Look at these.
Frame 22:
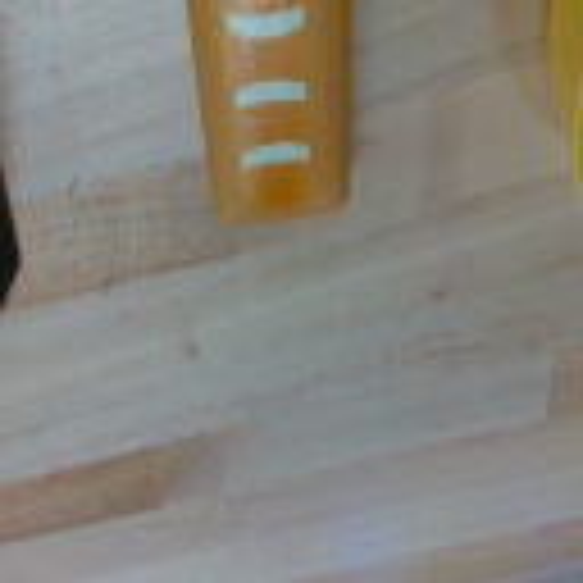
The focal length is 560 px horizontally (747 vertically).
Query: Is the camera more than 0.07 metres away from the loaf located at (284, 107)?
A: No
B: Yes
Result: B: Yes
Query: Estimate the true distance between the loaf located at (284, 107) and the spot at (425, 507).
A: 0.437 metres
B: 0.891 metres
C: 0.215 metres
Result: C: 0.215 metres
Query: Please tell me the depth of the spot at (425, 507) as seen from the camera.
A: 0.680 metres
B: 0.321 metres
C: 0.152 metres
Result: B: 0.321 metres
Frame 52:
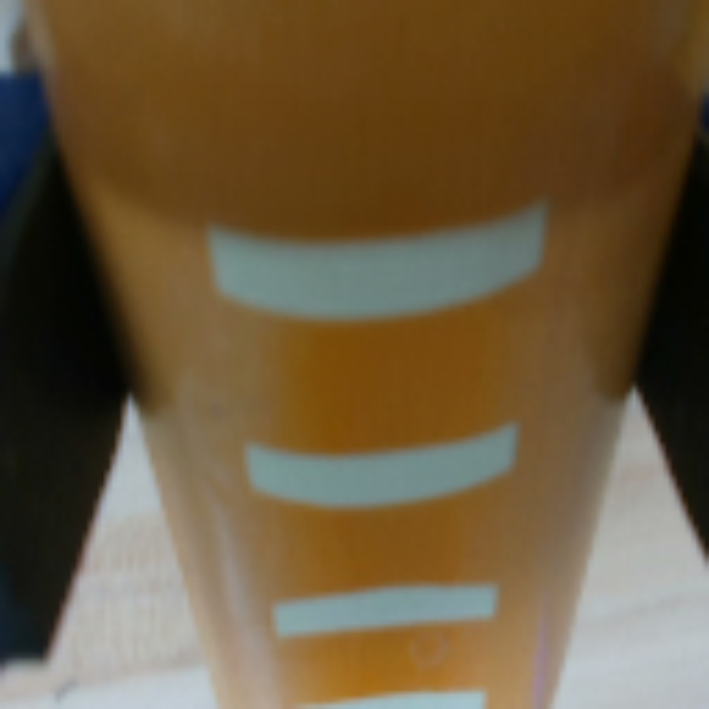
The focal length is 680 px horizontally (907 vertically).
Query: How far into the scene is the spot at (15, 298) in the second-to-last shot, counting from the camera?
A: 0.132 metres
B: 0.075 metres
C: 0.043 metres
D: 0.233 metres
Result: D: 0.233 metres
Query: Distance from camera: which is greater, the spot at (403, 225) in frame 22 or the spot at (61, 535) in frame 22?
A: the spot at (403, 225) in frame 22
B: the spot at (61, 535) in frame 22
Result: B: the spot at (61, 535) in frame 22
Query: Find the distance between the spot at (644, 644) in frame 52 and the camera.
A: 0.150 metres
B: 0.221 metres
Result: A: 0.150 metres
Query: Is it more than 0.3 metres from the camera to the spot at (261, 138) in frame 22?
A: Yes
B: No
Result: B: No
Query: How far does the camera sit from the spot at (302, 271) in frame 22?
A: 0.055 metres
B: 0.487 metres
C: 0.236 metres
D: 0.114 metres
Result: C: 0.236 metres
